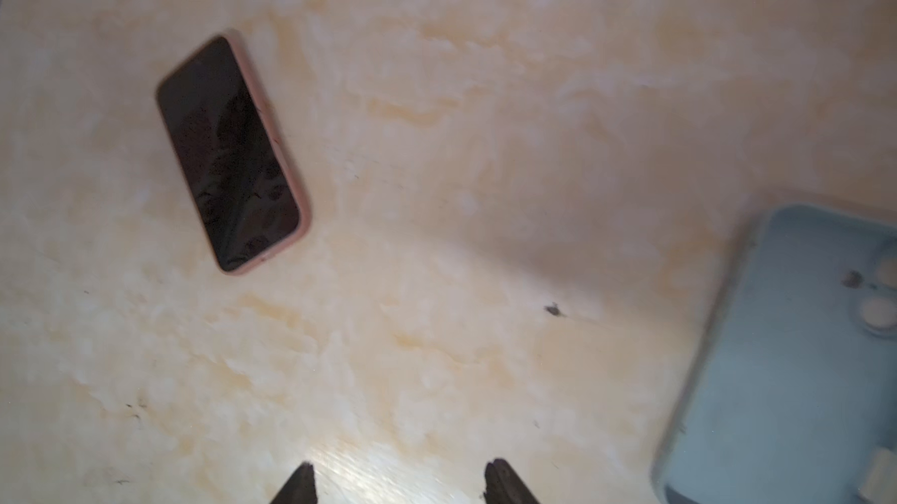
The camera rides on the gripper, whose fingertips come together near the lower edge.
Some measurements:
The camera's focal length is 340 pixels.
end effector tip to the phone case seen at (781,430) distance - 0.188 m.
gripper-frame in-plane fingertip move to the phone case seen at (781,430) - Right by 0.176 m, then down by 0.037 m.
